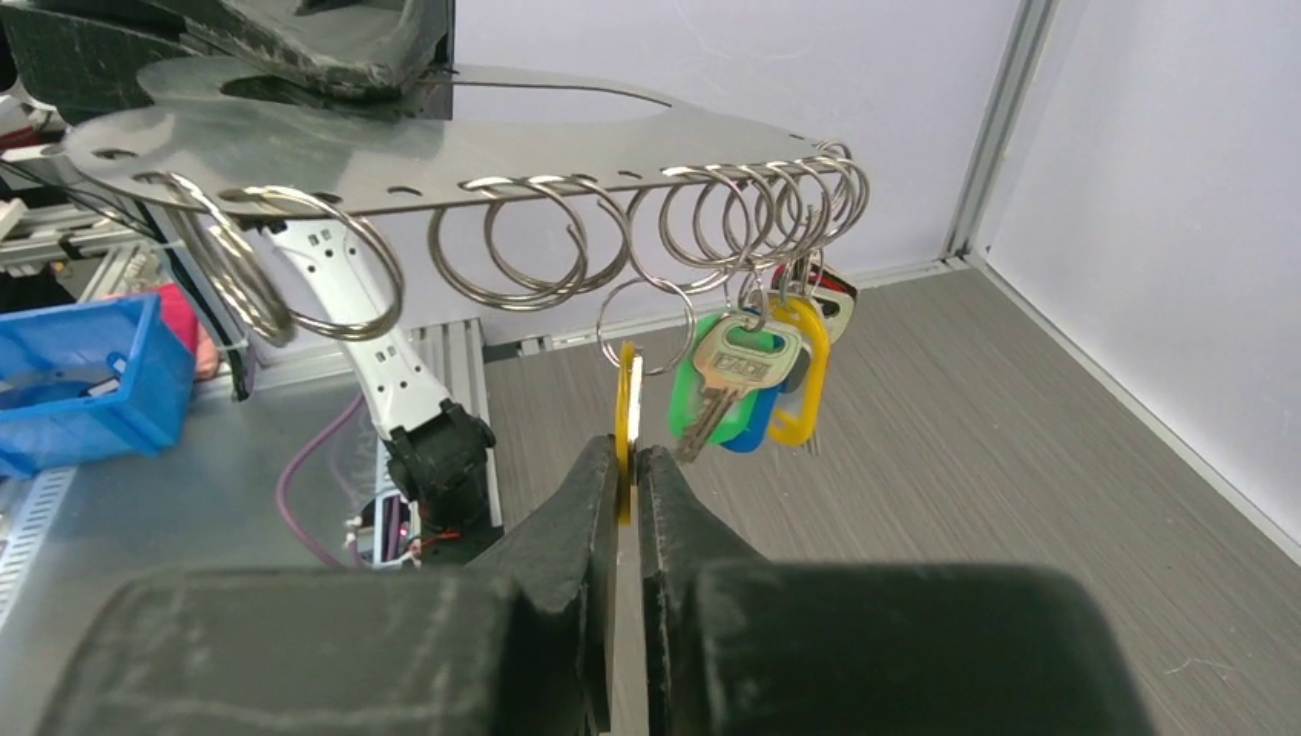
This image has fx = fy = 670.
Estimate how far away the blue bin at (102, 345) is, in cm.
78.1
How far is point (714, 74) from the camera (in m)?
0.754
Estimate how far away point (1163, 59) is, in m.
0.659
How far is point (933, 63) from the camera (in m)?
0.808
